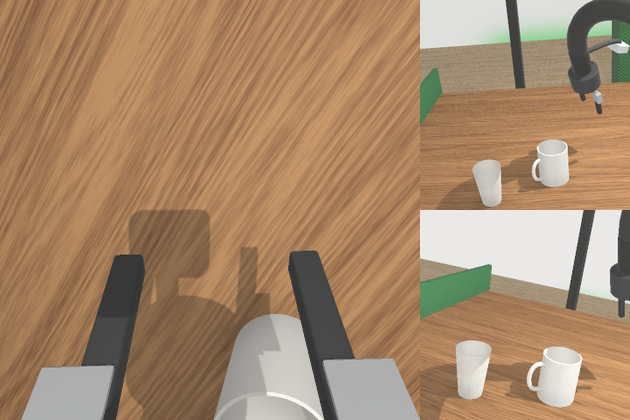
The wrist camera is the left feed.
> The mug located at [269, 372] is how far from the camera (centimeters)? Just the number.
28.9
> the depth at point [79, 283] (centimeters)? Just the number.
41.1
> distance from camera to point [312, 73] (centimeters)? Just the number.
31.5
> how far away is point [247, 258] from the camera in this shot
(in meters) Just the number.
0.365
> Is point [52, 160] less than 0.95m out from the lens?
Yes.
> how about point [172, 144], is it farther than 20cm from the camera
Yes.
